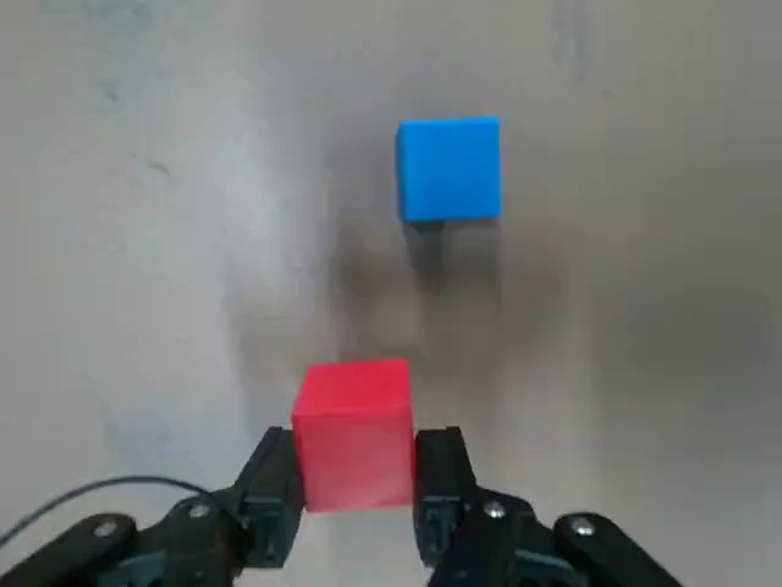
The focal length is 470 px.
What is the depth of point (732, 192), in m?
0.210
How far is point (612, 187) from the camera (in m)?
0.206
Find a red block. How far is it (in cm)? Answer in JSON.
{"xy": [351, 418], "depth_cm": 12.9}
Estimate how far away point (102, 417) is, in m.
0.207
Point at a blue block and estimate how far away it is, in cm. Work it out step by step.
Location: (449, 180)
Edges: (446, 118), (451, 220)
Span in pixels = √((451 − 446)² + (220 − 118)²) = 102 px
True span ≈ 3.5 cm
Distance from the camera = focal length × true span / span in pixels = 470 × 3.5 / 102 = 16.1 cm
